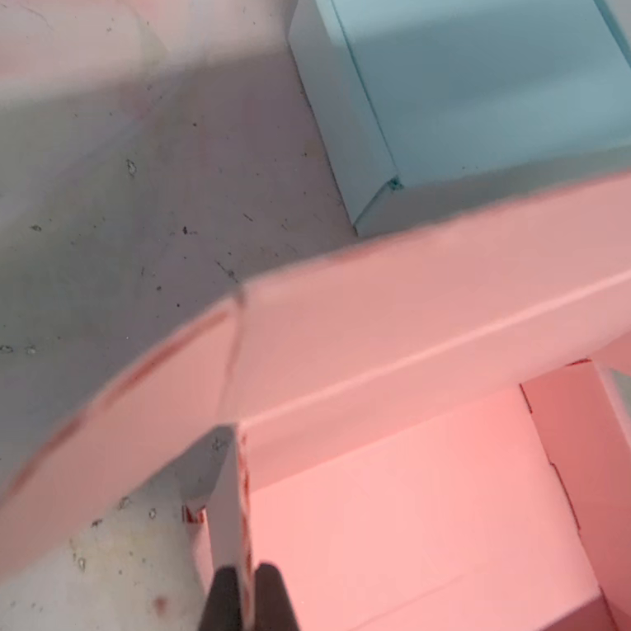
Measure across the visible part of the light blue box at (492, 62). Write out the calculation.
Actual span ~ 15.8 cm
Edge pixels: (314, 113), (618, 27)
Span in the image = sqrt((618 - 314)**2 + (113 - 27)**2) = 316 px
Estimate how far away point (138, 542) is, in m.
0.20
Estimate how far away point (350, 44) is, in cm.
24.2
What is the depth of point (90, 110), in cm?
25.7
